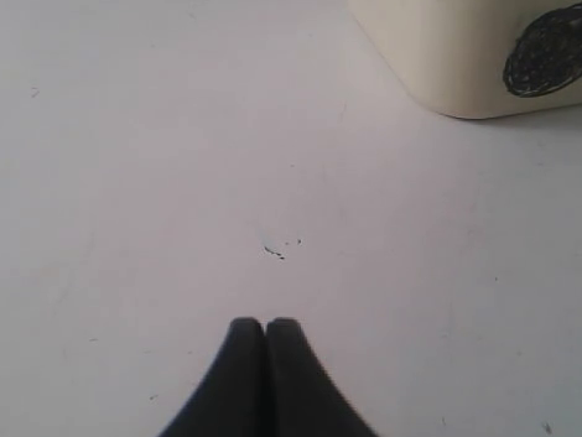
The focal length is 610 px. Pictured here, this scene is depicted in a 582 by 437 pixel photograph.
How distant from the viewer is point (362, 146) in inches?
16.05

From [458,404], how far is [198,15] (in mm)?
446

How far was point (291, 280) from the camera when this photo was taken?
315 millimetres

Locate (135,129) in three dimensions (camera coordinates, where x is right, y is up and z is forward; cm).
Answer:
(-11.0, 6.3, 42.6)

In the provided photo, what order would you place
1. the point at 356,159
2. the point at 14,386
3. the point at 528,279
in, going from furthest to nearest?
the point at 356,159
the point at 528,279
the point at 14,386

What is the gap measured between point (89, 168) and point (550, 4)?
0.296 meters

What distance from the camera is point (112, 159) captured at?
399mm

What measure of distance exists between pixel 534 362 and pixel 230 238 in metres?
0.161

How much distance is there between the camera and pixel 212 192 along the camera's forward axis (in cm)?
37.1

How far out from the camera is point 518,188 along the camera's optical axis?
0.372 metres

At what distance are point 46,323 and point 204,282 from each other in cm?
7.9

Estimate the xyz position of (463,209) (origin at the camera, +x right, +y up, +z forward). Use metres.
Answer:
(0.099, 0.005, 0.358)

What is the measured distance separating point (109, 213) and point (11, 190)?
0.234 ft

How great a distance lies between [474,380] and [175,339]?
0.135m

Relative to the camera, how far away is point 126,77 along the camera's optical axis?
0.486m

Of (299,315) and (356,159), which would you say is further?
(356,159)

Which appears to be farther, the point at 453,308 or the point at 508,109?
the point at 508,109

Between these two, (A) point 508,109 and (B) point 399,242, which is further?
(A) point 508,109

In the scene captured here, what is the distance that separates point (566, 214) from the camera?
35.4cm

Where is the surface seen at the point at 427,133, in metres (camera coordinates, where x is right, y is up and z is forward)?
(0.092, 0.058, 0.418)

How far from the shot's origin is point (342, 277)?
317 mm

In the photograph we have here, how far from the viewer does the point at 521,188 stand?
1.220 feet

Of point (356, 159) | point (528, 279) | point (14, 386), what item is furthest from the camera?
point (356, 159)
